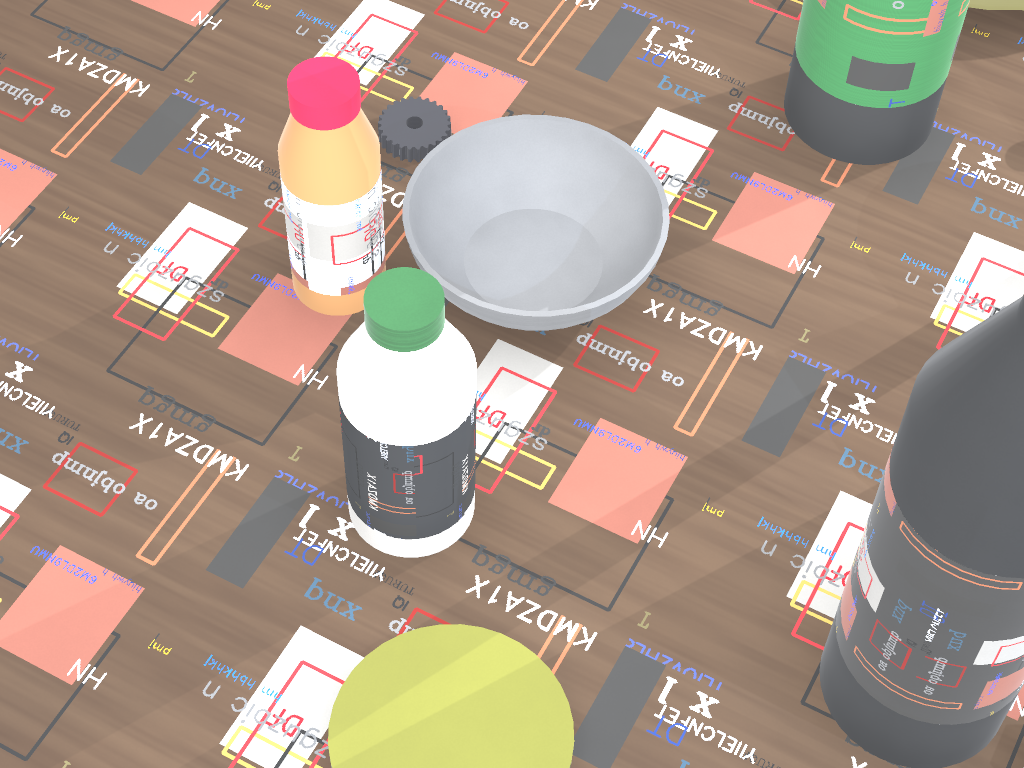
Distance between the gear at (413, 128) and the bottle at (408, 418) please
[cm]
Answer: 26.6
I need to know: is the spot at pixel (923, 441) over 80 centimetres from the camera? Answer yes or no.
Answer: no
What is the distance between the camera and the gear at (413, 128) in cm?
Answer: 92.4
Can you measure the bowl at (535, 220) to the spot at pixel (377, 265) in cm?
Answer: 8.8
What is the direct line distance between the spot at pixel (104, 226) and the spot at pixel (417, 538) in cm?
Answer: 23.9
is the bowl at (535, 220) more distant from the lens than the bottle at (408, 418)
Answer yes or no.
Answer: yes
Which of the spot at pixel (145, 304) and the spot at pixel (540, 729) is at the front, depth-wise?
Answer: spot at pixel (540, 729)
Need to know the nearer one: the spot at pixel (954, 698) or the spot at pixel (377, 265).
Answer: spot at pixel (954, 698)
